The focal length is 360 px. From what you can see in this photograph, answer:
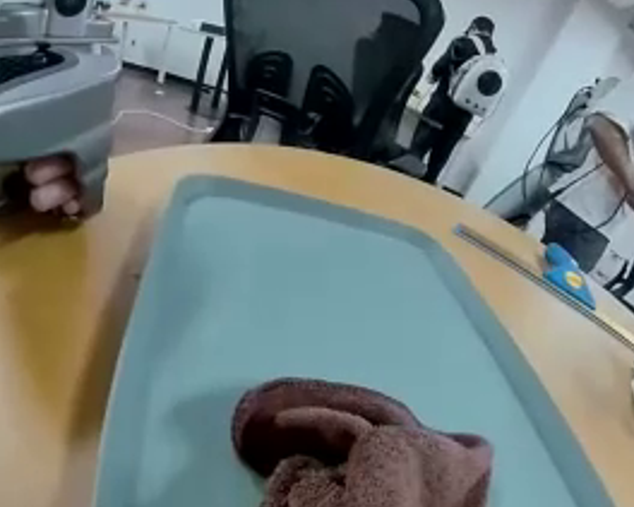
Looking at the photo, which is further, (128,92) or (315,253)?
(128,92)

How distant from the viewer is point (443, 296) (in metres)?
0.295

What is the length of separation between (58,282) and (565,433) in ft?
1.010

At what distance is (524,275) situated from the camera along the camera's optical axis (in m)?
0.433

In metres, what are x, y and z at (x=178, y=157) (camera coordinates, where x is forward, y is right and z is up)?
(0.358, -0.133, 0.096)

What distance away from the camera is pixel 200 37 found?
3983 mm

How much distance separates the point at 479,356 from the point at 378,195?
271 millimetres

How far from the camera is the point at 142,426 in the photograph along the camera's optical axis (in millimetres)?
122

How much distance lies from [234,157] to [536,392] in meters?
0.366

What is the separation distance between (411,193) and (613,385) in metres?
0.367

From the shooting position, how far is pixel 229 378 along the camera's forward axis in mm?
155

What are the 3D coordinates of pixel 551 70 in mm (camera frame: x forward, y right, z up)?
(3230, 2247, 1973)

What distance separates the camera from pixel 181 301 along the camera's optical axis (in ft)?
0.616

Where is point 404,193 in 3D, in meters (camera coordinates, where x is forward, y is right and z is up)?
(0.519, 0.122, 0.088)

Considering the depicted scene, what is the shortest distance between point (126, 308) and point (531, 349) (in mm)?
306

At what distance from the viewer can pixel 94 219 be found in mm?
232

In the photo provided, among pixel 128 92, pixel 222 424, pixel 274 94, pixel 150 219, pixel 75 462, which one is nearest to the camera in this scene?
pixel 75 462

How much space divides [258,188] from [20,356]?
227mm

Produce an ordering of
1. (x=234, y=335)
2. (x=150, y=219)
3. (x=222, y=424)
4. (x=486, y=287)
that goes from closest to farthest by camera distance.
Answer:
1. (x=222, y=424)
2. (x=234, y=335)
3. (x=150, y=219)
4. (x=486, y=287)

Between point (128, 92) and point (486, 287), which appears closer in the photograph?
point (486, 287)

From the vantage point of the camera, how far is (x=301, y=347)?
0.187 metres

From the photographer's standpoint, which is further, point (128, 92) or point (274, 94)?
point (128, 92)

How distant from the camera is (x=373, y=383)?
0.181 m
